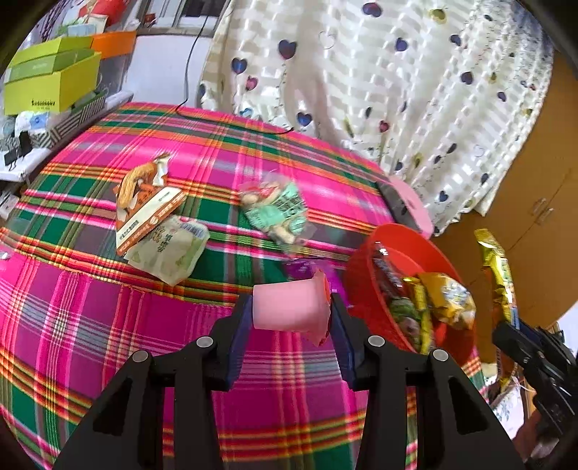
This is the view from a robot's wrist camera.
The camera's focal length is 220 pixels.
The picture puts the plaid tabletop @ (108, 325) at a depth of 12.8 centimeters.
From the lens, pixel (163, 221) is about 19.2 centimeters away.
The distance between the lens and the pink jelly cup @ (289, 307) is 11.9 centimeters.
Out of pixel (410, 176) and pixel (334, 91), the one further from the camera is pixel (410, 176).
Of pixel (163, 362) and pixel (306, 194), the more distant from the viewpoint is pixel (306, 194).
